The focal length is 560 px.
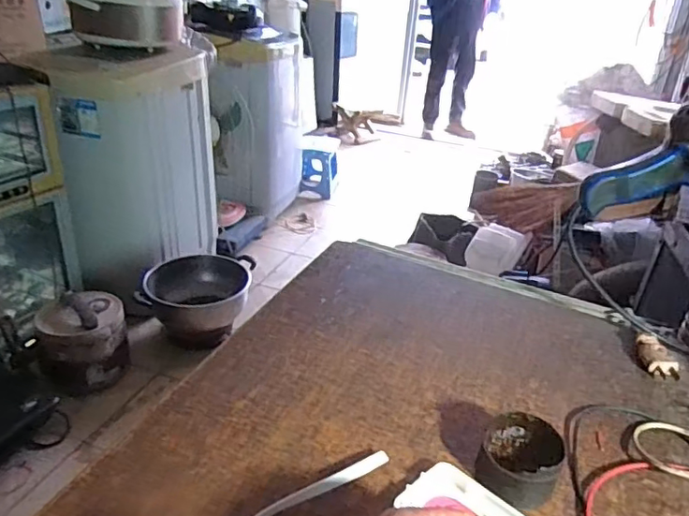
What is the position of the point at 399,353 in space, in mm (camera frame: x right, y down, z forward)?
(53, 93, 547)

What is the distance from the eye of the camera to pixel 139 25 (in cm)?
164.3

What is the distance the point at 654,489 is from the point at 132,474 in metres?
0.393

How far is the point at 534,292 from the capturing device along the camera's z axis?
69.7 cm

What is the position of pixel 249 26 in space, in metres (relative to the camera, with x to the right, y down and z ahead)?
(-0.396, -0.964, 2.335)

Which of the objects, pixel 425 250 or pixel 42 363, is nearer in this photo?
pixel 42 363

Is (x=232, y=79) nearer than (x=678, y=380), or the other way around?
(x=678, y=380)

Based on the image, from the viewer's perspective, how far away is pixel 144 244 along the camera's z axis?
171.1 cm

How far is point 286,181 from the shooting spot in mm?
2635

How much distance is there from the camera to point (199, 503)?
38.5cm

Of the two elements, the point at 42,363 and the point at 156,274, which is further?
the point at 156,274

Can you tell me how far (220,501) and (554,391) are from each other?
1.022 feet

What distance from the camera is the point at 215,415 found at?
45.3 cm

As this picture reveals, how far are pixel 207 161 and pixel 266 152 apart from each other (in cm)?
47.0

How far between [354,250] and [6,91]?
107.0cm

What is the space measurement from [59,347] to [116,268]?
0.307m

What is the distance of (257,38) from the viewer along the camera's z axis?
242.0cm

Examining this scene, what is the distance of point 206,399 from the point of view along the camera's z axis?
465mm

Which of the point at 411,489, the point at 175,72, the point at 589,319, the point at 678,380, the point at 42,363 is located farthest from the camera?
the point at 175,72

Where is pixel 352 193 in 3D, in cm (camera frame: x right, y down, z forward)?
(4.2, -33.7, 292.6)

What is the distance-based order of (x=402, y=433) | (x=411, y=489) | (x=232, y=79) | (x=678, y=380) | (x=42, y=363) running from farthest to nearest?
1. (x=232, y=79)
2. (x=42, y=363)
3. (x=678, y=380)
4. (x=402, y=433)
5. (x=411, y=489)

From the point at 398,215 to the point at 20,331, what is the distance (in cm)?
167.8

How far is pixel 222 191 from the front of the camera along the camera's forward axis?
2.269 metres
